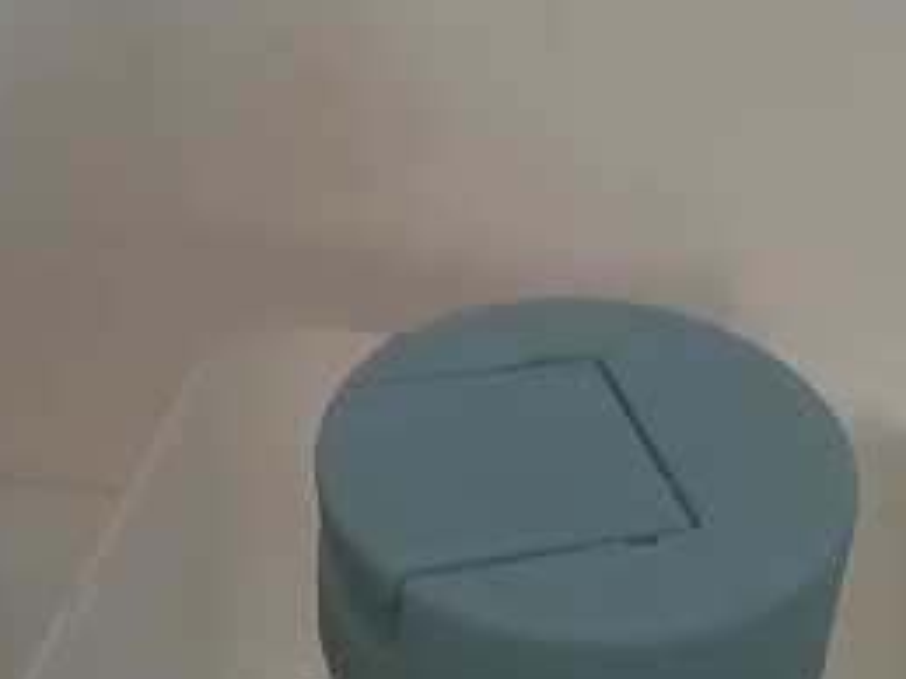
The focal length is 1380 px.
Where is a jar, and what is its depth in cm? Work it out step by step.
Position in the image: (592, 505)
Opposite edges: (331, 671), (824, 659)
Size in the image = sqrt((824 - 331)**2 + (671 - 659)**2) = 493 px
Actual size ~ 4.2 cm
Depth = focal length * actual size / size in the image = 1380 * 4.2 / 493 = 11.8 cm
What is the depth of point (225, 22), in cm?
40.7
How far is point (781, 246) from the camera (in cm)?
43.8
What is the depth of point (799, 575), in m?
0.106
